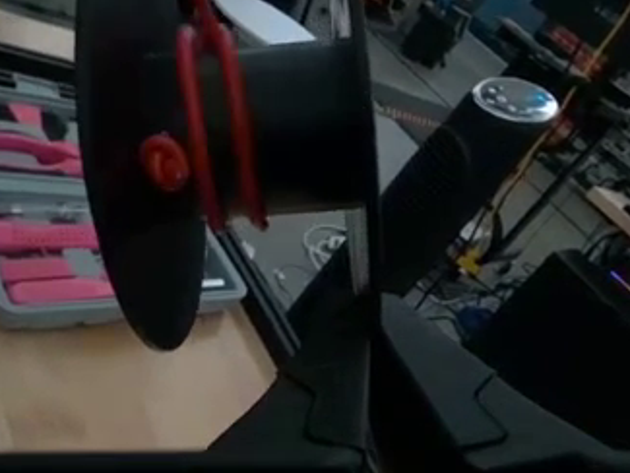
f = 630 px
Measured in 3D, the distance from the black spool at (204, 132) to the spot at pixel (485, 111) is 0.84 m.
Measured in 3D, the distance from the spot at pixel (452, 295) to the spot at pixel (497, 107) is 1.66 m.
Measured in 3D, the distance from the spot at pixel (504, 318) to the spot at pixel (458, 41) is 3.46 m.
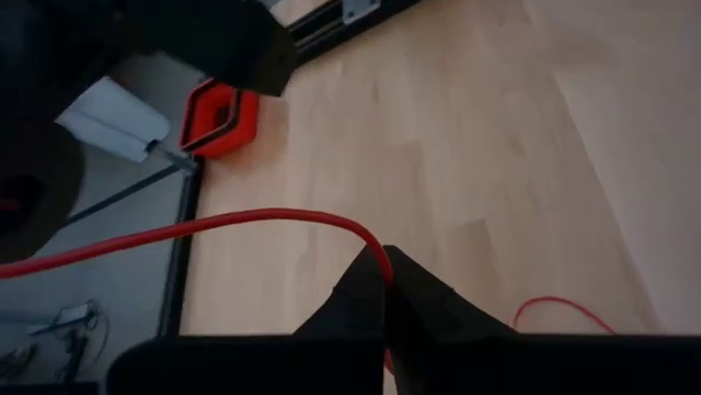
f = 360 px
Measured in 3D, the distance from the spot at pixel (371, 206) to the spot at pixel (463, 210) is 0.09 m.
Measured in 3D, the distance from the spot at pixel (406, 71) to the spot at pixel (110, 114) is 2.28 m.
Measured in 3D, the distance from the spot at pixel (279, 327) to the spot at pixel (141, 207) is 2.18 m.
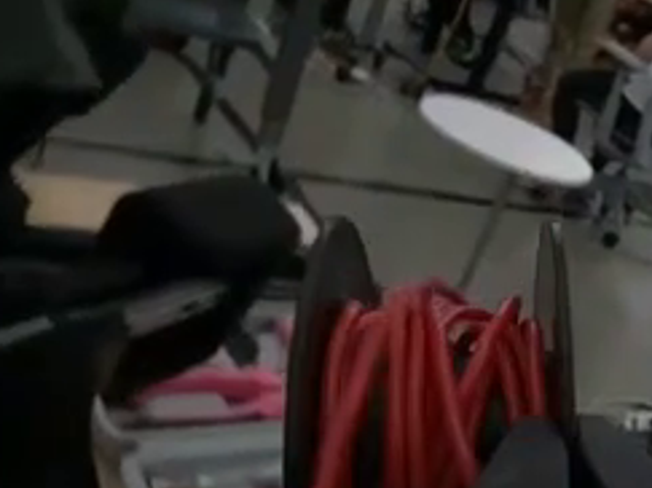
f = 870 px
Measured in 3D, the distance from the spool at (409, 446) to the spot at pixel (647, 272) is 3.47 m.
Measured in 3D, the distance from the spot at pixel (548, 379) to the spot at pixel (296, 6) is 2.74 m.
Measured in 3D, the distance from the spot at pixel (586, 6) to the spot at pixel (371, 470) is 4.04 m.
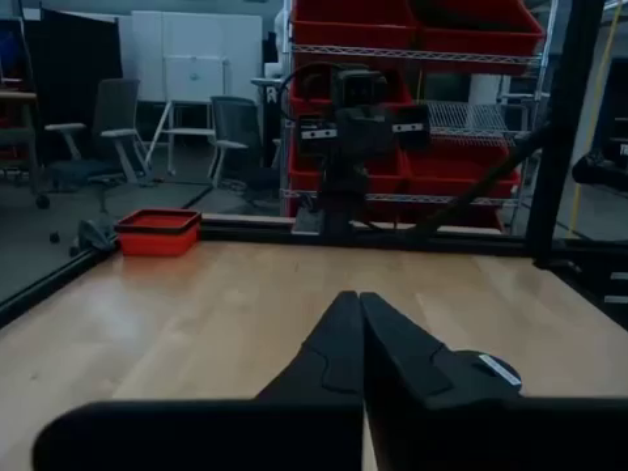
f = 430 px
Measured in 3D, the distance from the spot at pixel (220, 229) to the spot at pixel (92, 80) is 3.78 m.
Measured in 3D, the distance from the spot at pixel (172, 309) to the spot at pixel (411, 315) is 0.29 m.
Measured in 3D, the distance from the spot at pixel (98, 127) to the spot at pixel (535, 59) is 2.64 m.
